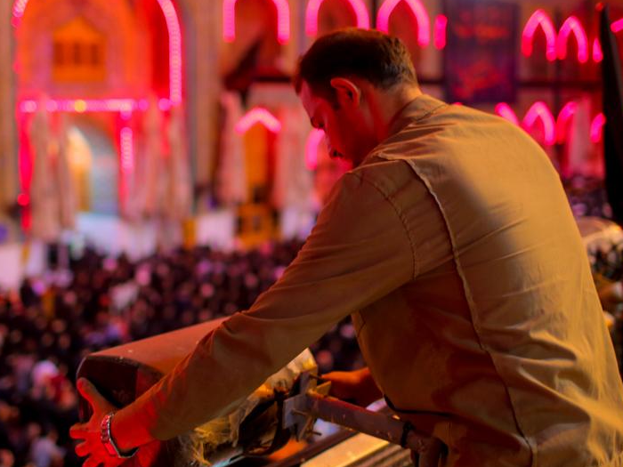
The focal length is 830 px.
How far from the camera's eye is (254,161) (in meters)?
17.9

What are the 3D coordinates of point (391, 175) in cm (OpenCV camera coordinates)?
(14, -10, 146)

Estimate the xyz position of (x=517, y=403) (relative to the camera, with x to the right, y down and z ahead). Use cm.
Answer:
(36, 30, 150)

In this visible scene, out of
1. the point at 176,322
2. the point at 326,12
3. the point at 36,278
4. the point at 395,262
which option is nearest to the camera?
the point at 395,262

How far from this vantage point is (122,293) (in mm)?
9724

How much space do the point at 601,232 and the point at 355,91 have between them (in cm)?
174

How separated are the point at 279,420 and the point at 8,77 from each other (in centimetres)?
1164

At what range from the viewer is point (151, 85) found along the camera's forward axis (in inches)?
615

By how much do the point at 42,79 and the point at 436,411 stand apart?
47.4 feet

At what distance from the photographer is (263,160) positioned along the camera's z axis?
18.1 m

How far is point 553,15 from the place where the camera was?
1970cm

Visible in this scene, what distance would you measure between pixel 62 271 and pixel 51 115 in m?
2.68

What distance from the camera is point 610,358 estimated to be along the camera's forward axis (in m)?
1.72

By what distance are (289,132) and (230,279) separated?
6.95m

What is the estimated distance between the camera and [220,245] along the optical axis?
50.1 ft

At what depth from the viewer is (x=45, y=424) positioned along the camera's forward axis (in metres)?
5.97

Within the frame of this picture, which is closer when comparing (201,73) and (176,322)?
(176,322)

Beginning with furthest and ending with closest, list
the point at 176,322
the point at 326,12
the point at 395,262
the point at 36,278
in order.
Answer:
the point at 326,12
the point at 36,278
the point at 176,322
the point at 395,262

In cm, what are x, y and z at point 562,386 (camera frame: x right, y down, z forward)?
(45, 28, 154)

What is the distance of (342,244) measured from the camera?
145cm

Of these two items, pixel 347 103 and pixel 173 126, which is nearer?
pixel 347 103

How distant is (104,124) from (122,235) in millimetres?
2098

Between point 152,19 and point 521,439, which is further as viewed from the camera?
point 152,19
